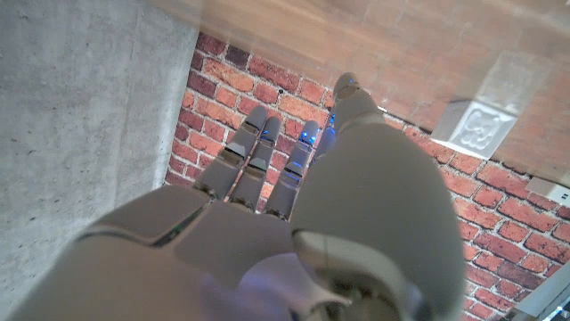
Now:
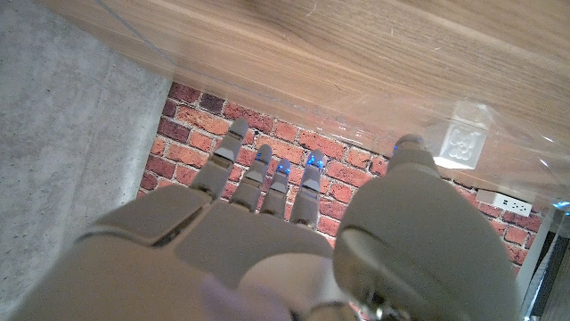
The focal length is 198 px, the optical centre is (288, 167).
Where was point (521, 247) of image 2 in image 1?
[568, 245]
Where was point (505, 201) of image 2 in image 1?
[565, 196]
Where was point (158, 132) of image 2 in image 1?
[188, 85]
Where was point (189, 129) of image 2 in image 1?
[215, 84]
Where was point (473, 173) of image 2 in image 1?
[526, 160]
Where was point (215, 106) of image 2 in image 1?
[240, 60]
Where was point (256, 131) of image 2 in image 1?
[281, 90]
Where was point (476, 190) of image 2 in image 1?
[530, 177]
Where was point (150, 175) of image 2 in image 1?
[182, 126]
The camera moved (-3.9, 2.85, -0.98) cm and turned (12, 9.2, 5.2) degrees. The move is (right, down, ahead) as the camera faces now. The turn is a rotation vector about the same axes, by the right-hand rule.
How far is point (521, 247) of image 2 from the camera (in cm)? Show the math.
Same point in image 1: (568, 245)
Lens distortion: small, but non-square pixels can throw off triangulation
Depth by eye ≈ 80.5 cm
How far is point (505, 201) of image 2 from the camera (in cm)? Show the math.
Same point in image 1: (565, 196)
Lens distortion: small
With the camera's turn undone = (565, 196) rotated by (-12, -9.2, -5.2) degrees = (498, 210)
Shift in y = 210 - 201 = 9 px, too small to triangulate
Depth by eye ≈ 70.1 cm
